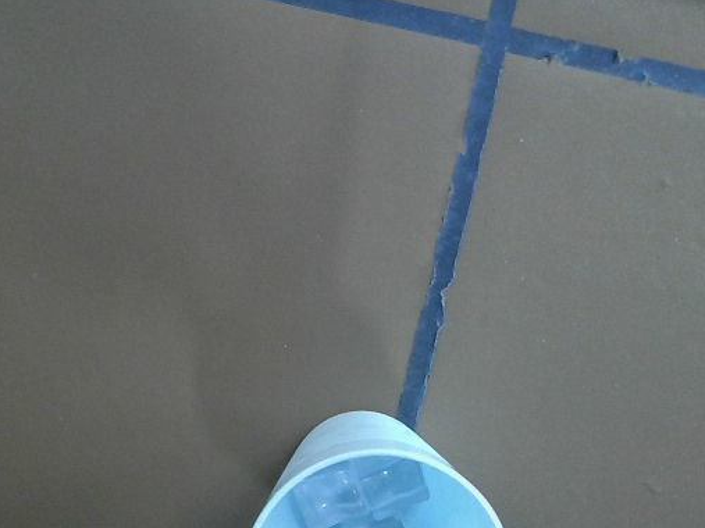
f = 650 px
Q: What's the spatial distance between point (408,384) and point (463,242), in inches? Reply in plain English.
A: The distance separating point (408,384) and point (463,242) is roughly 2.4 inches.
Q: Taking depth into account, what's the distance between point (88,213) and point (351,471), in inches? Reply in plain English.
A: Measured in 3D, the distance from point (88,213) to point (351,471) is 5.7 inches.
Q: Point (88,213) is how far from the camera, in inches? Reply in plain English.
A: The camera depth at point (88,213) is 9.9 inches.
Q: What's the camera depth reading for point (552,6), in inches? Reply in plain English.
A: The z-distance from the camera to point (552,6) is 10.1 inches.
